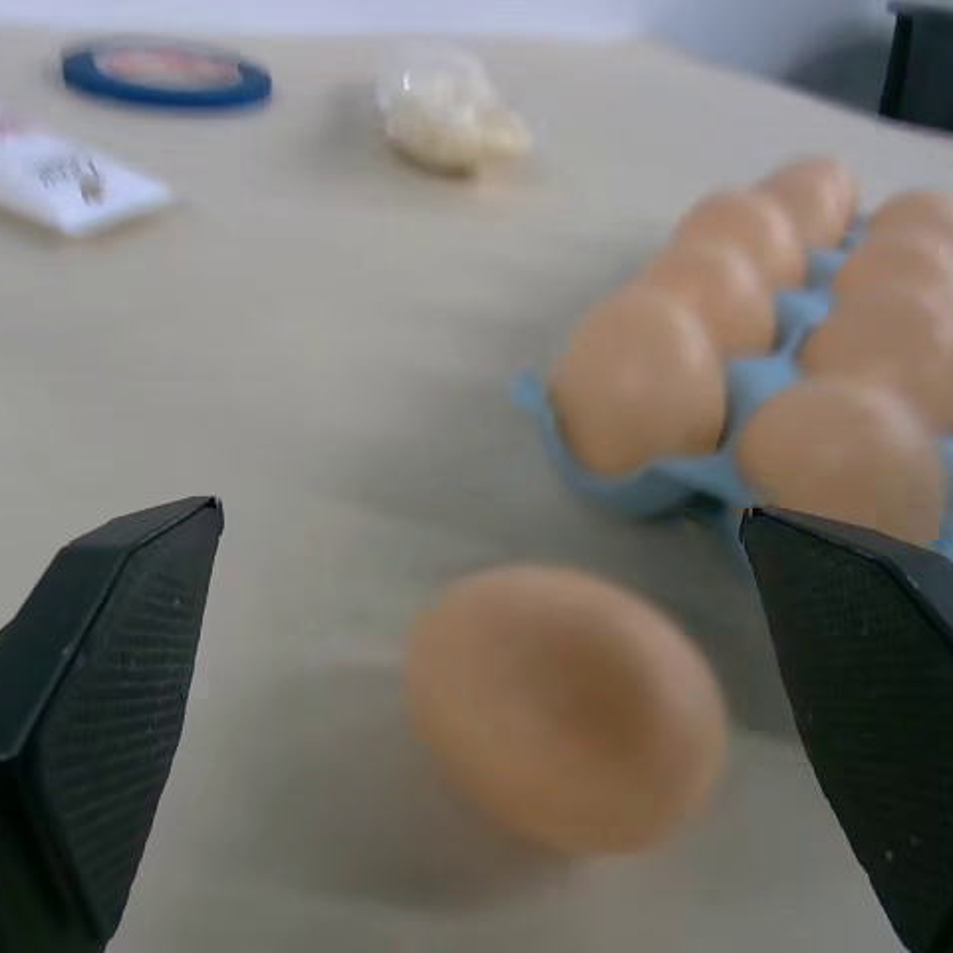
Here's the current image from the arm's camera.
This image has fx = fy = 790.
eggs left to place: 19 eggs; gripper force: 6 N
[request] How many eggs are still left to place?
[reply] 19 eggs
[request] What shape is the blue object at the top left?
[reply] It is a flat, round ring.
[request] the egg at (568, 707) broader than 9cm
[reply] No
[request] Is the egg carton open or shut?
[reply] The egg carton is open.
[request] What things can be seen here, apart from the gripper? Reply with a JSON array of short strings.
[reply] ["loose brown egg", "blue egg carton", "brown eggs in the carton", "blue ring-shaped roll", "white packet with dark writing", "clear bag with pale contents", "light-coloured table", "dark object at the top right"]
[request] What's the z-distance of the egg at (568, 707) from the camera? No need to be exact.
[reply] 10cm
